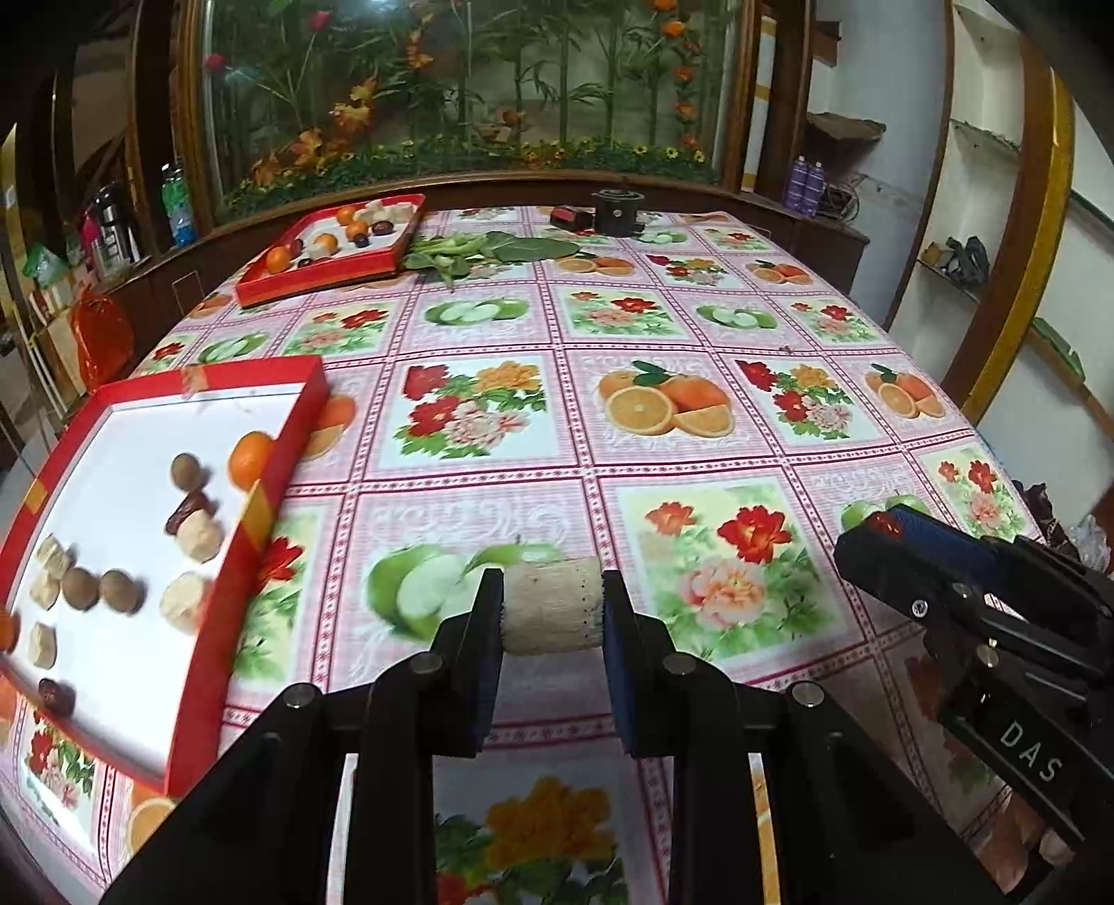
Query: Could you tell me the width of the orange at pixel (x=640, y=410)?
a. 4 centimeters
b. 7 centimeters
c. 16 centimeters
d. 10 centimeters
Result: a
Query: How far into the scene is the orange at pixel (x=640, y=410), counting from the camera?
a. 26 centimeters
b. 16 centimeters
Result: a
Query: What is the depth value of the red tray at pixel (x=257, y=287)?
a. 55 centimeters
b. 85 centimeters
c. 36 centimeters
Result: c
